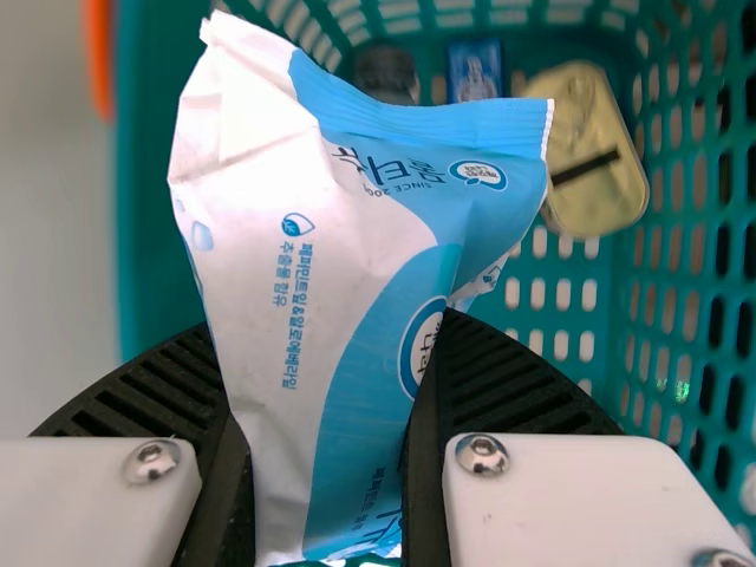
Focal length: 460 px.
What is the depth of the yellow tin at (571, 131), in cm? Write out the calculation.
Physical size ≈ 10.4 cm
Edge pixels: (551, 69), (606, 234)
Apparent size = sqrt((606 - 551)^2 + (234 - 69)^2) = 174 px
Distance = focal length * physical size / apparent size = 460 * 10.4 / 174 = 27.5 cm
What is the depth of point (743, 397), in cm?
19.8
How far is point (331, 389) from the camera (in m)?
0.085
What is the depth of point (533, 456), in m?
0.066
